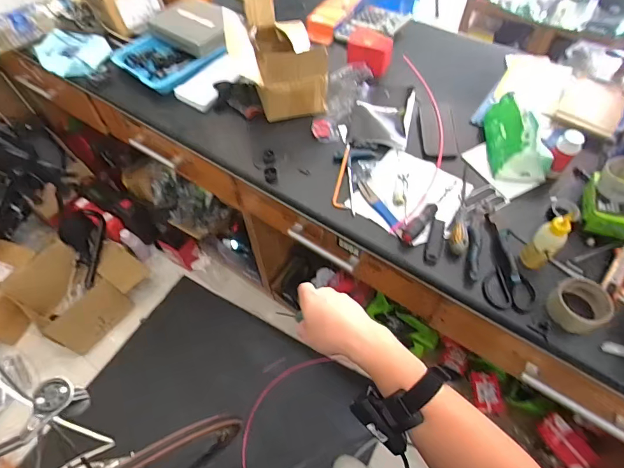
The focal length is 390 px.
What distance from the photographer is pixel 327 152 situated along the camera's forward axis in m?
0.887

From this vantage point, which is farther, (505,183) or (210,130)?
(210,130)

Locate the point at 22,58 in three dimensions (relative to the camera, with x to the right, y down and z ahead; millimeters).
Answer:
(-943, -574, 1270)

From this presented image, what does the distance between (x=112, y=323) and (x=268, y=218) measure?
937 millimetres

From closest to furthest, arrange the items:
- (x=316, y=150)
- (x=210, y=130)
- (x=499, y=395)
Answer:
(x=316, y=150) → (x=210, y=130) → (x=499, y=395)

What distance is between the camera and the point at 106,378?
4.733 feet

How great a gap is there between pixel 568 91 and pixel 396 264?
596 mm

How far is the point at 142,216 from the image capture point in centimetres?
168.8

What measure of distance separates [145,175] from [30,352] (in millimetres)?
854

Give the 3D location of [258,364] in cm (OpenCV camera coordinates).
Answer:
(-21.7, 52.5, 157.1)

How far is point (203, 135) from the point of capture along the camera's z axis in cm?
101.8

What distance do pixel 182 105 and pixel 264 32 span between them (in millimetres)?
284

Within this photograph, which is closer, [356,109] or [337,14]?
[356,109]

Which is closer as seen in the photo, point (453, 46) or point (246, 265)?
point (453, 46)

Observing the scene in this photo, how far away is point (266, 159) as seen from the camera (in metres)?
0.886

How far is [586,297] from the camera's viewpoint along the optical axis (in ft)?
2.239

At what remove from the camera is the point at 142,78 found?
104.2 centimetres

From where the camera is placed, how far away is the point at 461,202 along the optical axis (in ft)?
2.609

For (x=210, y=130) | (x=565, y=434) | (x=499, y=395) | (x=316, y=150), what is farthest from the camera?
(x=499, y=395)

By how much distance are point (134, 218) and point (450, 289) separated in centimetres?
141.1

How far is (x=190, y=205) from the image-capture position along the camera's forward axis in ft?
4.741

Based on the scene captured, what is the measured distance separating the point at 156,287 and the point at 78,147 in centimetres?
75.5

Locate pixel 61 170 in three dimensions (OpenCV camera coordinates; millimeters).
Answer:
(-1086, -275, 1690)
